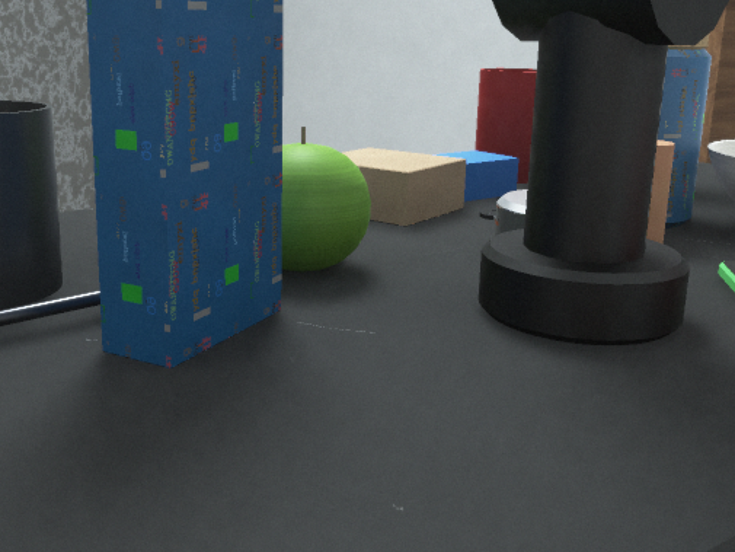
How far is pixel (636, 162) to the box at (411, 184)?
A) 3 centimetres B) 12 centimetres C) 24 centimetres D) 6 centimetres

C

Estimate, in the real 3D scene, the distance from pixel (205, 500) to pixel (593, 312).
A) 83 centimetres B) 21 centimetres C) 42 centimetres

B

How far are pixel (665, 360) and pixel (252, 238) from each other?
A) 20 centimetres B) 34 centimetres

A

The box at (411, 184) further away than pixel (636, 162)?
A) No B) Yes

B

Distance of pixel (715, 13) from the lens?
A) 20 centimetres B) 165 centimetres C) 82 centimetres D) 40 centimetres

D

Does the camera see pixel (593, 312) from a shorter distance than pixel (205, 500)?
A) No B) Yes

A

depth of pixel (252, 238)
A) 141 centimetres B) 41 centimetres C) 76 centimetres D) 261 centimetres

B

